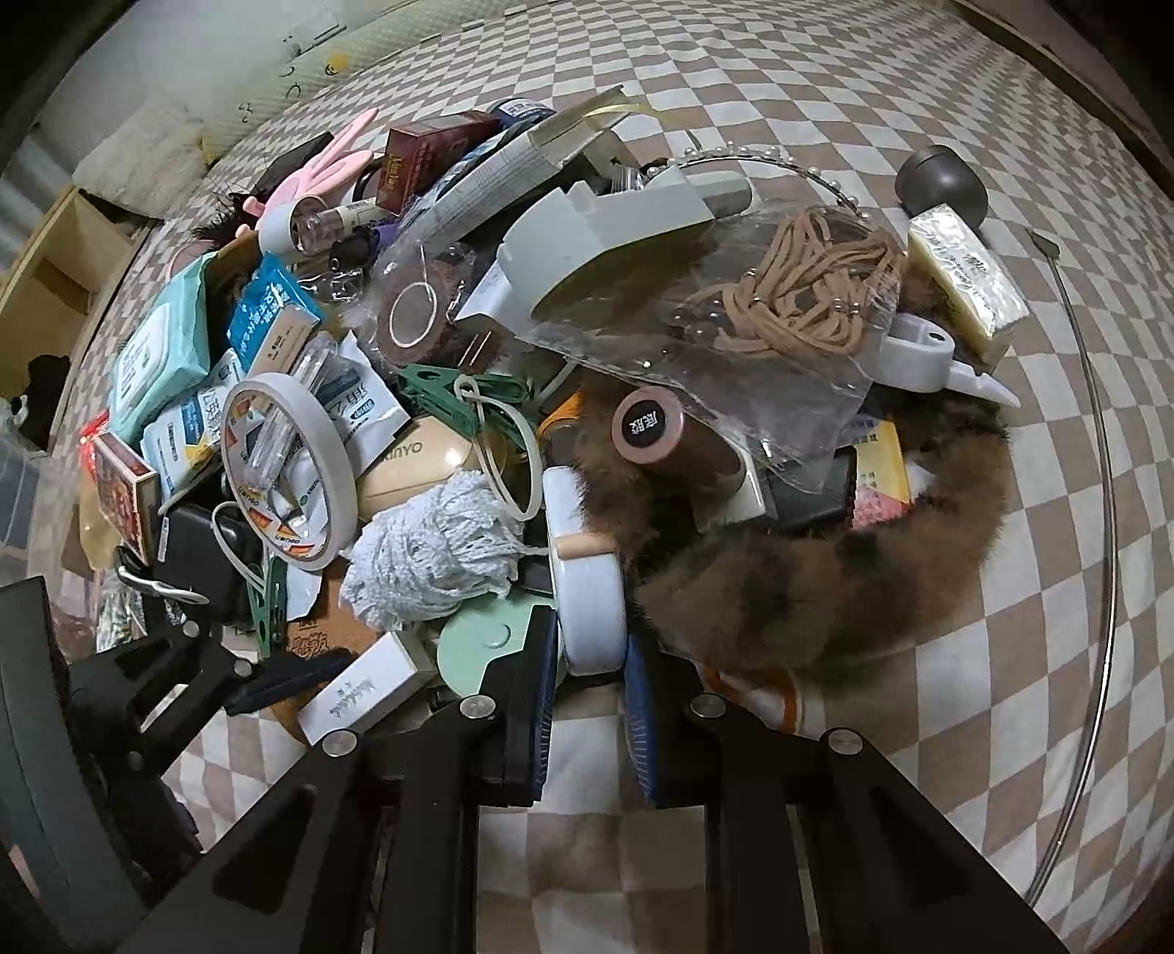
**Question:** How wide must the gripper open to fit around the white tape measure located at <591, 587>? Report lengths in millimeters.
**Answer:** 15 mm, roughly.

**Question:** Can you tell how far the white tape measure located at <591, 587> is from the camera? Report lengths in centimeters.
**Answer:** Looks like 10 cm.

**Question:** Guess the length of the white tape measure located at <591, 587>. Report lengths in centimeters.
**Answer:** 5 cm.

